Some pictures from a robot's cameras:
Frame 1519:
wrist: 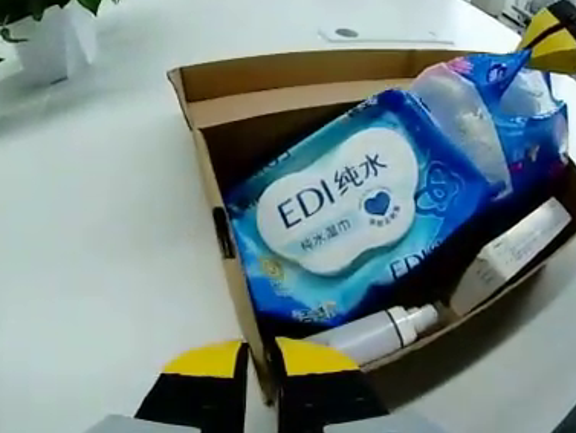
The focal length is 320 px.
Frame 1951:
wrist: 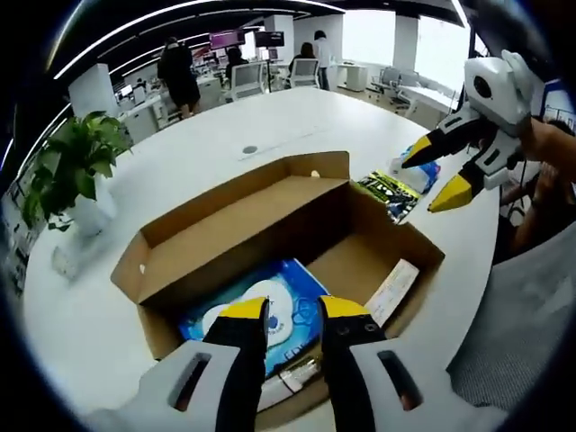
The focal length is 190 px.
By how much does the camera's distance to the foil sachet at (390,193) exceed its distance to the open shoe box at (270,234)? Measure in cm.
The range offset of the foil sachet at (390,193) beyond the open shoe box at (270,234) is 14.3 centimetres.
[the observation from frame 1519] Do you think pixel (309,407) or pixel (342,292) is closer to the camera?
Between pixel (309,407) and pixel (342,292), the lens is nearest to pixel (309,407).
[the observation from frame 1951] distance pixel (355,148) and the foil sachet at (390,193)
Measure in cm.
The straight-line distance between pixel (355,148) and the foil sachet at (390,193) is 18.2 centimetres.
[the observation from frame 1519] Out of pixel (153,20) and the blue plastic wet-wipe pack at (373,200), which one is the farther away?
Seen from the camera, of pixel (153,20) and the blue plastic wet-wipe pack at (373,200) the further one is pixel (153,20).
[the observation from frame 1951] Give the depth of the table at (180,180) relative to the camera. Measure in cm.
The table at (180,180) sits 40.3 centimetres from the camera.
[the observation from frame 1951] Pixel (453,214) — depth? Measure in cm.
The camera sees pixel (453,214) at a depth of 30.1 centimetres.
